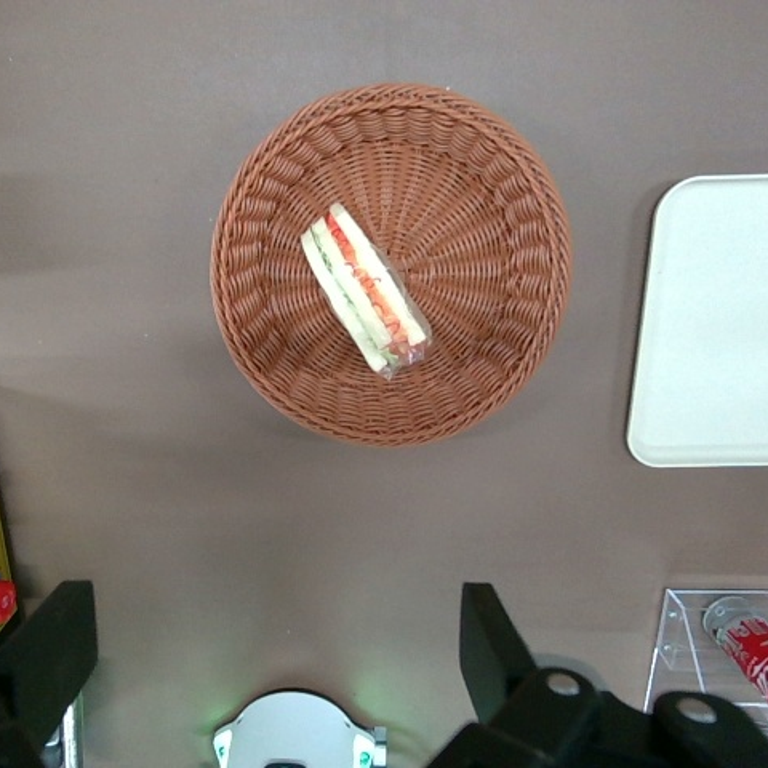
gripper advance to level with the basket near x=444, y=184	0.388 meters
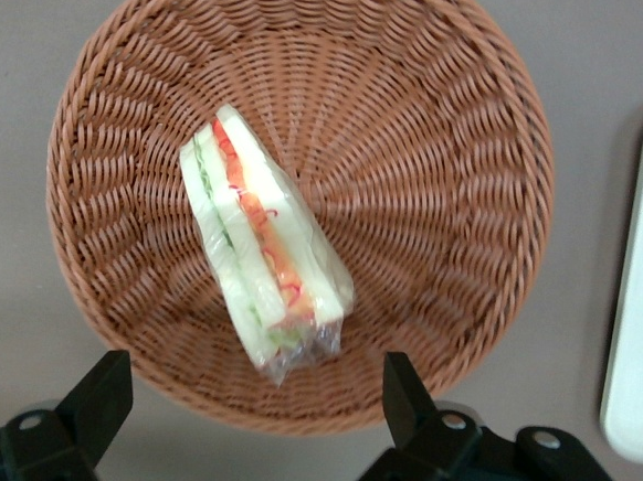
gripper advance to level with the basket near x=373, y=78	0.129 meters
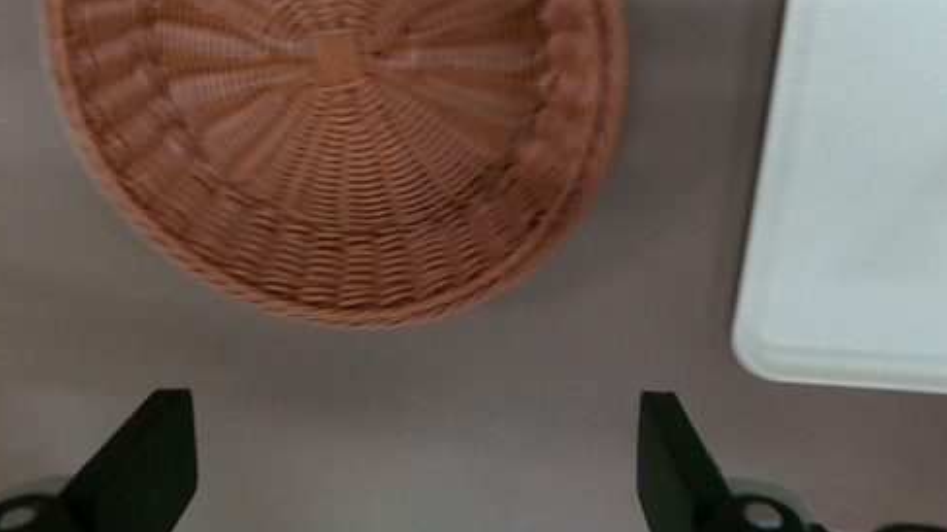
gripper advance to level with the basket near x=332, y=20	0.252 meters
